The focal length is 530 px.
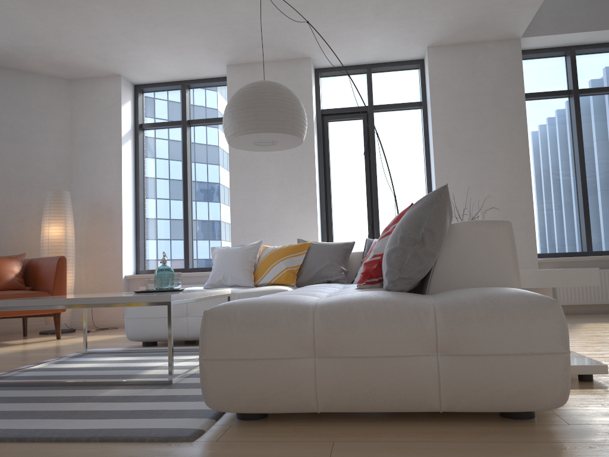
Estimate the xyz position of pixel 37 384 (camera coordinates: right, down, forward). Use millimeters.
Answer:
(-1343, 783, 2656)

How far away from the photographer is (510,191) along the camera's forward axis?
221 inches

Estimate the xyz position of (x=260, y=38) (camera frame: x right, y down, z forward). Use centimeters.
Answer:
(-46, -199, 551)

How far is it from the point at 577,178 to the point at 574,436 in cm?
508

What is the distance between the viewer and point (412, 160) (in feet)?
20.5

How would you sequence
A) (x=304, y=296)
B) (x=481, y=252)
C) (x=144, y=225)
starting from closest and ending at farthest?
(x=304, y=296), (x=481, y=252), (x=144, y=225)

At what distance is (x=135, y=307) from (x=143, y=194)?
9.19ft

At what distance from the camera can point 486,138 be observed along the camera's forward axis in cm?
571

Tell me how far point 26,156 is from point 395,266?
538cm

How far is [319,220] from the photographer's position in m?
6.07

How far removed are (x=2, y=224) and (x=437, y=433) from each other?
565 centimetres

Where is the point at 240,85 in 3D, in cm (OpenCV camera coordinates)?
(-74, -166, 613)

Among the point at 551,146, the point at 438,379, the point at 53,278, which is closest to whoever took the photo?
the point at 438,379

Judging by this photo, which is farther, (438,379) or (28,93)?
(28,93)

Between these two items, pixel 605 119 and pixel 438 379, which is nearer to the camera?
pixel 438 379

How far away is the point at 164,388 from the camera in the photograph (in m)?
2.46

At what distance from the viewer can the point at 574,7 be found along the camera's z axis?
5.70 metres

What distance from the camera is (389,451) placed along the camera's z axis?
4.99 feet

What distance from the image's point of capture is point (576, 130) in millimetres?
5914

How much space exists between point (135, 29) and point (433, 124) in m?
3.25

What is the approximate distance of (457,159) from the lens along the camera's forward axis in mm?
5728

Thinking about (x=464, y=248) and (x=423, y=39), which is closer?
(x=464, y=248)

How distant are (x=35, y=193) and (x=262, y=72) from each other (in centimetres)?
296
